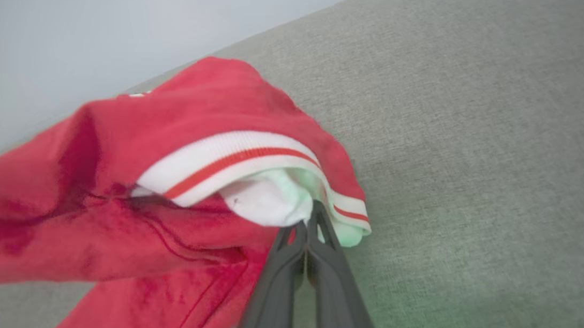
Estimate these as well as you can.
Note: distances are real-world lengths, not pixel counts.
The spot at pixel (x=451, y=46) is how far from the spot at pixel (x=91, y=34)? My estimate is 0.487 meters.
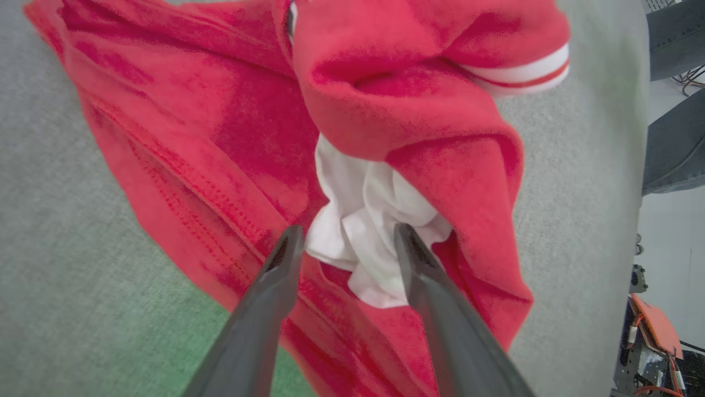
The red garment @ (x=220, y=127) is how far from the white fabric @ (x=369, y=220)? My estimate is 0.080 meters.
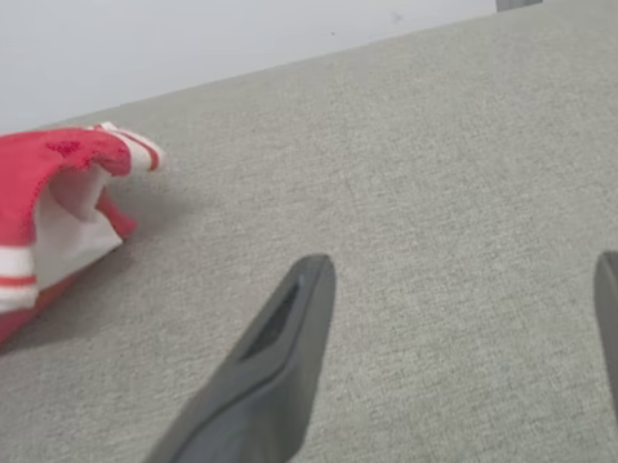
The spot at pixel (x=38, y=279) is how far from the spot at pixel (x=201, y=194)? My estimate is 0.088 meters.
